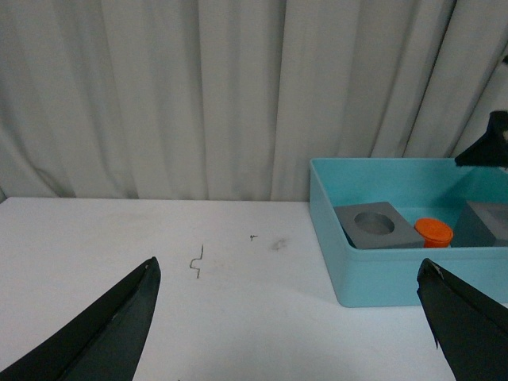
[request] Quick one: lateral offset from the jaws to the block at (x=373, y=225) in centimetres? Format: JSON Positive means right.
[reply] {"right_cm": 15.3}
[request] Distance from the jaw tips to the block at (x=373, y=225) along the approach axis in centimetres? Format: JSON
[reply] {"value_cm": 27.0}
